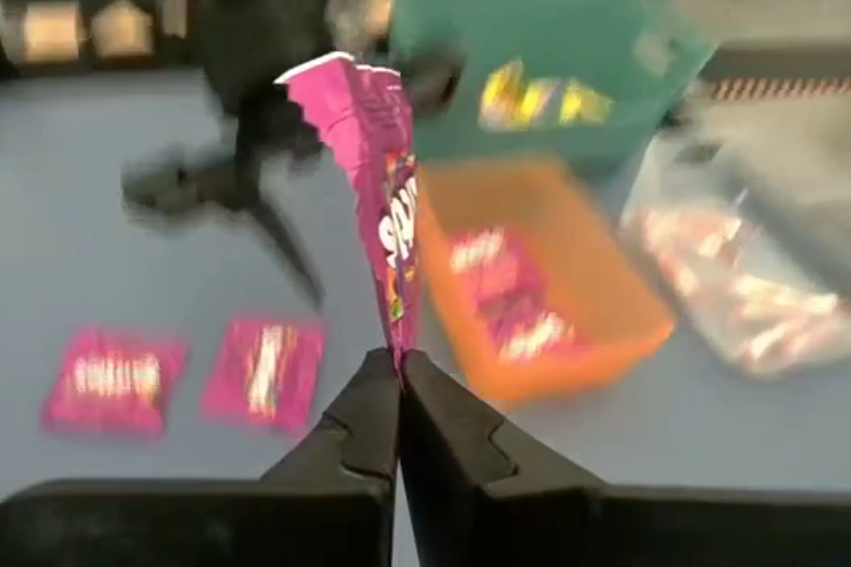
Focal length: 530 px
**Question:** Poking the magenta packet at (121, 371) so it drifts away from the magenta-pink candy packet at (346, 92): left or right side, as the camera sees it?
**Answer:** right

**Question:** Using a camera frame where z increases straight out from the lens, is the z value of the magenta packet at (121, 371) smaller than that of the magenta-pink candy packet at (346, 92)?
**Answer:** no

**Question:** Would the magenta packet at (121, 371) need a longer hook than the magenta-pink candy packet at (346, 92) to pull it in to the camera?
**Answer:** yes

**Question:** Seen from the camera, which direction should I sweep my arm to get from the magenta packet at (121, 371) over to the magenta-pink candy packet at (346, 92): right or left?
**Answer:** right

